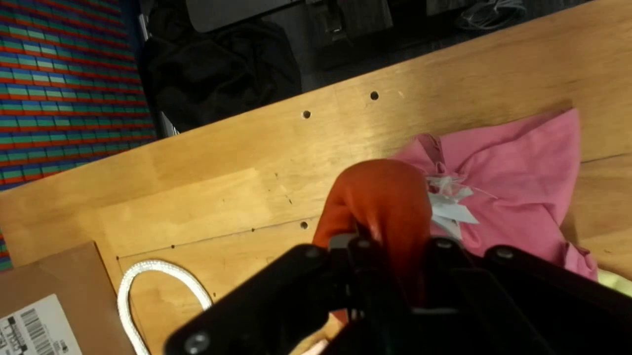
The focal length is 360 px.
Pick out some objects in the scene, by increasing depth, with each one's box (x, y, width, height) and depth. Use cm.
pink cloth: [394, 109, 203, 172]; 33.4 cm
brown cardboard box: [0, 243, 134, 112]; 47.2 cm
black fabric: [141, 0, 161, 132]; 135.7 cm

